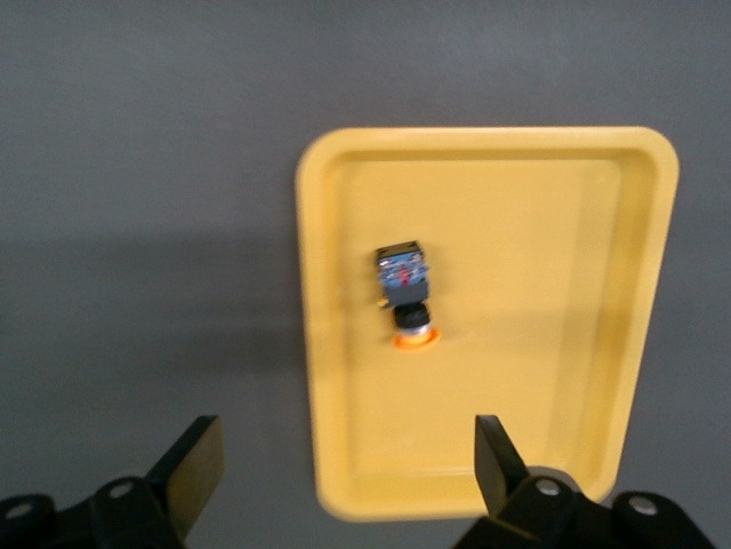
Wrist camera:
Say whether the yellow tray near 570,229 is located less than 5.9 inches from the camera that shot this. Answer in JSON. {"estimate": false}
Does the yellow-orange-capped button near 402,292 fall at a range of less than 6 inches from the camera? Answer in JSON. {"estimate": false}
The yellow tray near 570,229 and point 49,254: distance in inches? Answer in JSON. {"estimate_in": 15.9}
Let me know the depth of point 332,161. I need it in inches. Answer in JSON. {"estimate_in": 11.7}
